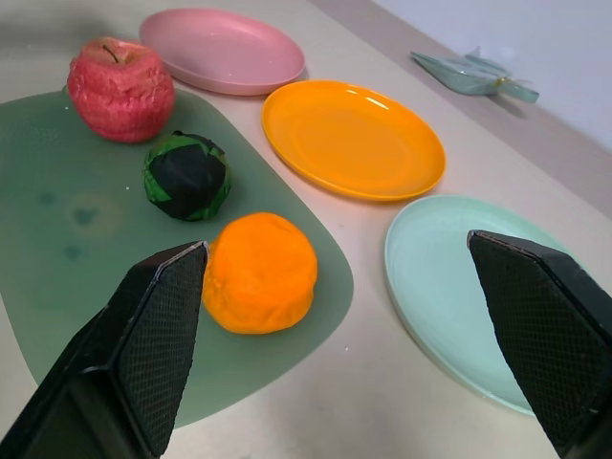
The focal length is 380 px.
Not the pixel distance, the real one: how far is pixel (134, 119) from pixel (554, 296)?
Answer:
0.301 m.
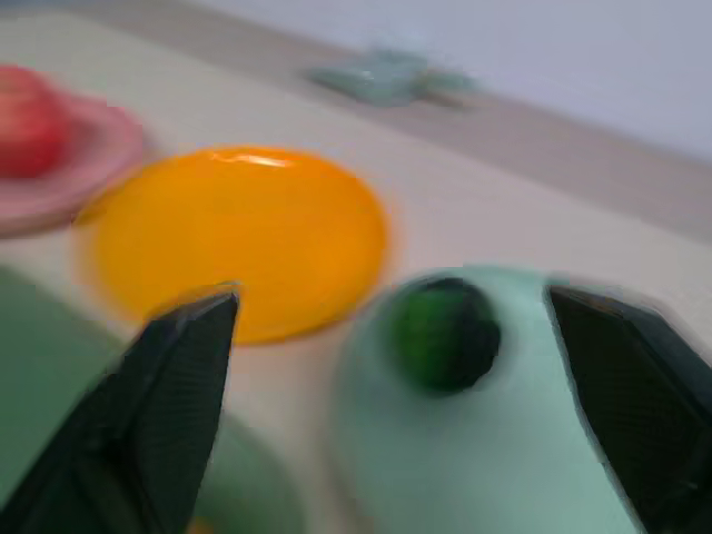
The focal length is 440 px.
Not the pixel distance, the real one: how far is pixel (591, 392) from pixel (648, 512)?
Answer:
0.021 m.
